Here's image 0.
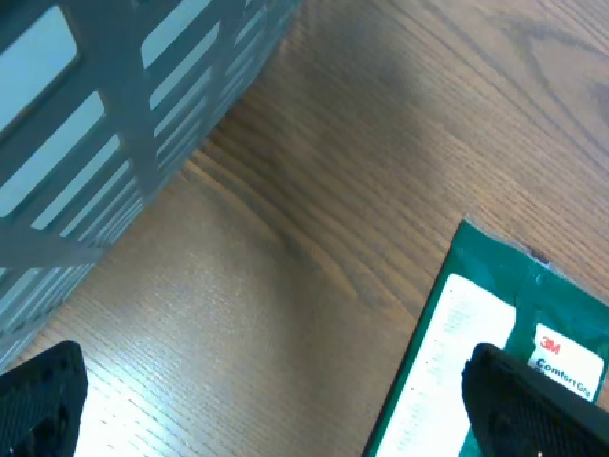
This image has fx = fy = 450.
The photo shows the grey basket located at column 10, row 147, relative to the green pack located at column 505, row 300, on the left.
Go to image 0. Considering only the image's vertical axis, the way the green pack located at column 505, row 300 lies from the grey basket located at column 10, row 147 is down.
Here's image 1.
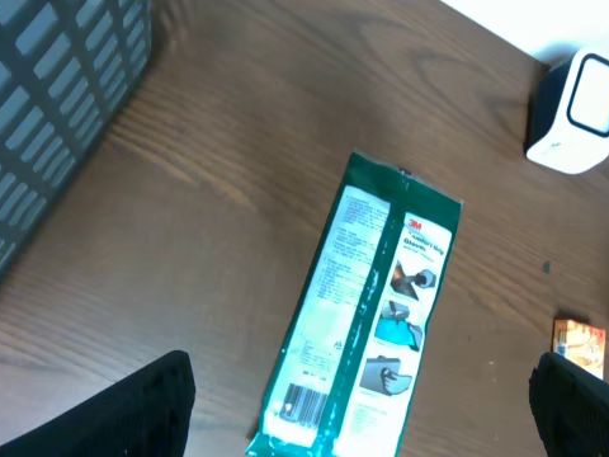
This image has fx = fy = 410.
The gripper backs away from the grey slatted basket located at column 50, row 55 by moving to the right.
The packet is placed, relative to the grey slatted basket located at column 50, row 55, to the right in this shot.
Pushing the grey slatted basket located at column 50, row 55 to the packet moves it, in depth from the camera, farther
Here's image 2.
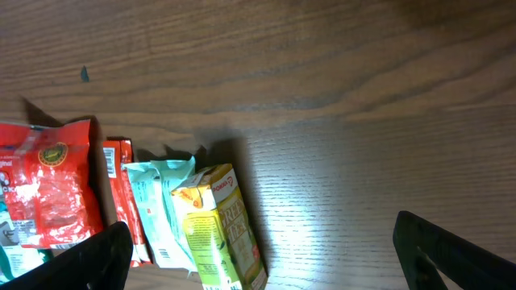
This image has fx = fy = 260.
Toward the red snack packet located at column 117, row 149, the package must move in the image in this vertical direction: up.
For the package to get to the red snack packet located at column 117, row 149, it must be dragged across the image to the left.
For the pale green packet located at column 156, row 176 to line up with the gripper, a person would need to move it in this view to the right.
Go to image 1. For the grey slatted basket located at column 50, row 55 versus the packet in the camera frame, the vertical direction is up.
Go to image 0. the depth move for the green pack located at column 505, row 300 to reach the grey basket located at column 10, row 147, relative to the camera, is closer
